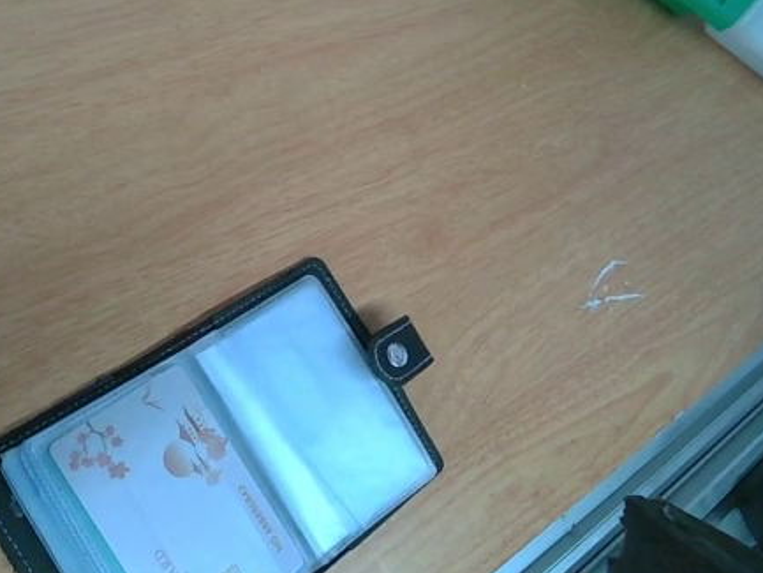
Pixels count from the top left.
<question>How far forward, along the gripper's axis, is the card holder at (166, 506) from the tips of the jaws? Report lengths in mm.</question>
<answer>103 mm</answer>
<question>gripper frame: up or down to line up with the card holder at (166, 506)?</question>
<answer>down</answer>
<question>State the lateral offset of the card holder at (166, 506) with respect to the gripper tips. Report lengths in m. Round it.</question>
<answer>left by 0.04 m</answer>
